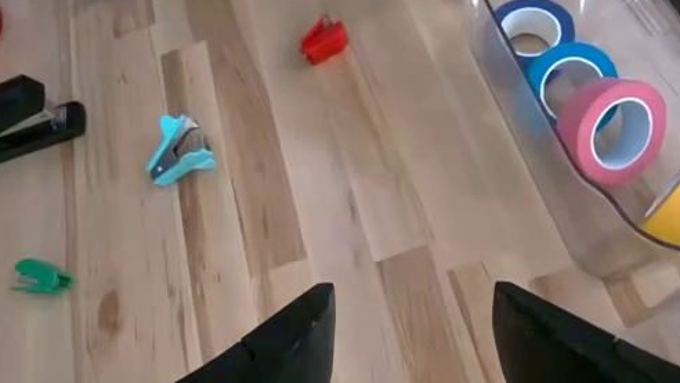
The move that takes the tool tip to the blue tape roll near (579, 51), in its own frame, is 0.118 m right, 0.058 m up and 0.208 m forward.
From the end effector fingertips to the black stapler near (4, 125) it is 0.417 m.
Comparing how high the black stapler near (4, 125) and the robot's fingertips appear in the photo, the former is higher.
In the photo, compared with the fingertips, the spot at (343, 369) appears lower.
